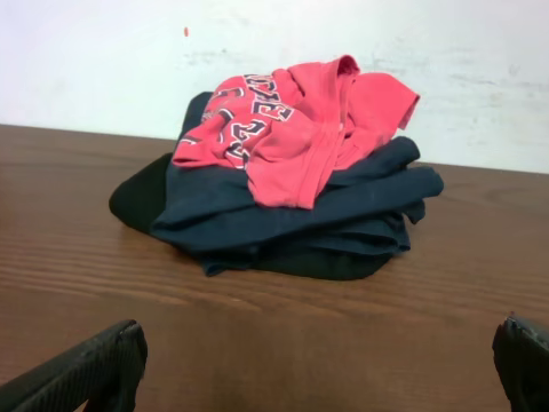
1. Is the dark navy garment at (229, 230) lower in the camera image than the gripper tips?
Nope.
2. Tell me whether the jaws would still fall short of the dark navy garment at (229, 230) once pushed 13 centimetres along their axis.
Yep.
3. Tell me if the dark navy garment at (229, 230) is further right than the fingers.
Nope.
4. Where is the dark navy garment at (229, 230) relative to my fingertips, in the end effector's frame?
Left by 8.1 centimetres; down by 8.9 centimetres; forward by 21.1 centimetres.
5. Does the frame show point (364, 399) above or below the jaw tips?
Below.
